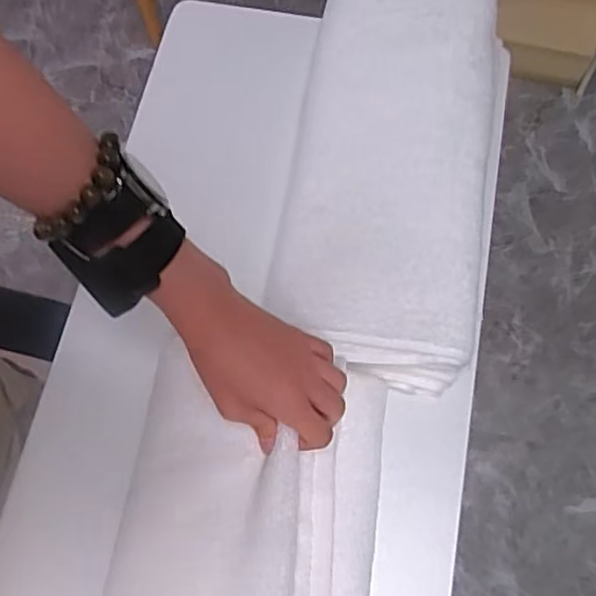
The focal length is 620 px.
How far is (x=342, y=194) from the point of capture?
0.579 meters

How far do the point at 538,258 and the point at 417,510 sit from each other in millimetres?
1017

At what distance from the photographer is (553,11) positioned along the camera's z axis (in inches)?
62.67

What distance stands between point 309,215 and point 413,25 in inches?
8.69

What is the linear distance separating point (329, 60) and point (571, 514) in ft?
3.401

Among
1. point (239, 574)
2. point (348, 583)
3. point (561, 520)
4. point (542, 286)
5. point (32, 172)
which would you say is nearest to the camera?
point (32, 172)

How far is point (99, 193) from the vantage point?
13.73 inches

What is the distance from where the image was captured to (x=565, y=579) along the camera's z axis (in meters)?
1.202

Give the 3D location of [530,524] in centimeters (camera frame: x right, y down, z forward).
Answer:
(46.2, 44.9, 122.8)

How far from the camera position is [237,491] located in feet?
1.510

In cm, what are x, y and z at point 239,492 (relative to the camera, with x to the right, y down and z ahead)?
(-4.3, 14.4, 46.0)

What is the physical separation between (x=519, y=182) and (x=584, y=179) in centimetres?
15.8

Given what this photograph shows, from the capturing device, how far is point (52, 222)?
35.4 centimetres

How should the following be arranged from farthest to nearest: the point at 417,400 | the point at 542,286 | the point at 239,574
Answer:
the point at 542,286 > the point at 417,400 > the point at 239,574

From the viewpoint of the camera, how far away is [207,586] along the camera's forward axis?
43.6 cm

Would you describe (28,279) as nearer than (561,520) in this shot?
No

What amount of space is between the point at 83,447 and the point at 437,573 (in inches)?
13.19

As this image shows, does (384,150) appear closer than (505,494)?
Yes

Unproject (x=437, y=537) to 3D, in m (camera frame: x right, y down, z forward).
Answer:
(0.121, 0.208, 0.538)

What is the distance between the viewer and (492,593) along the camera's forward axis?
1204mm

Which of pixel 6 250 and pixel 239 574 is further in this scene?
pixel 6 250

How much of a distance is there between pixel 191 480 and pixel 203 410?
0.172ft

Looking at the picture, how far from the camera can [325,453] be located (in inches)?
20.14
